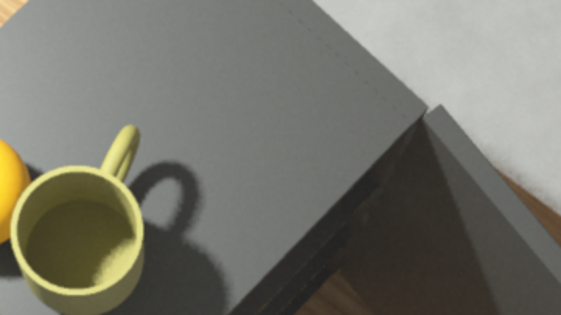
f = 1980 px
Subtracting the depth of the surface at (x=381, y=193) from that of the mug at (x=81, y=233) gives -9 inches.
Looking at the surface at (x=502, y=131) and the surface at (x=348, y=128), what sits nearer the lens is the surface at (x=348, y=128).
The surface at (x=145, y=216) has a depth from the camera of 45 inches.
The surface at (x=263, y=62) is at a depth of 46 inches.
